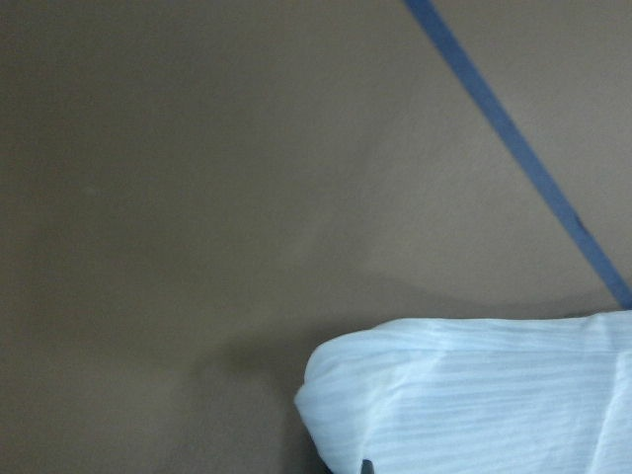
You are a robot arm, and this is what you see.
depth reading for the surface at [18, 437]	5.8 in
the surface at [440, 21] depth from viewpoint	7.4 in
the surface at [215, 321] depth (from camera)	6.5 in
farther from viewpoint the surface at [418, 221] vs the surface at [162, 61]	the surface at [418, 221]
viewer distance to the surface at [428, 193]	7.6 in
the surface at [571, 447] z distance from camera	8.6 in
